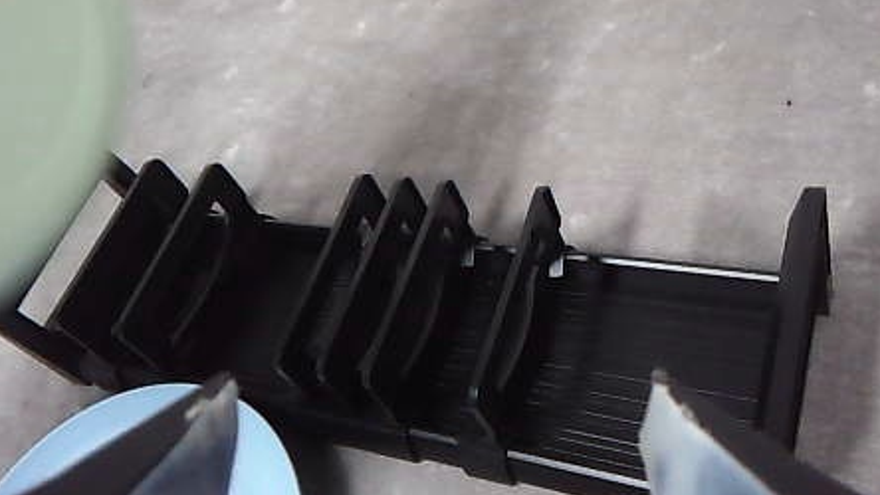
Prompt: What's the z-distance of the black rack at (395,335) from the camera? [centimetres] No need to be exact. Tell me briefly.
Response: Depth: 38 cm.

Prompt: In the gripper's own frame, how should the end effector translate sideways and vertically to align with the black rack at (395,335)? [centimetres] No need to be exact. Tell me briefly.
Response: It's 2 cm to the left and 11 cm down.

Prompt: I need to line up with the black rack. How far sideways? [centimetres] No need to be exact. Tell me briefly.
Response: Maybe 2 cm to the left.

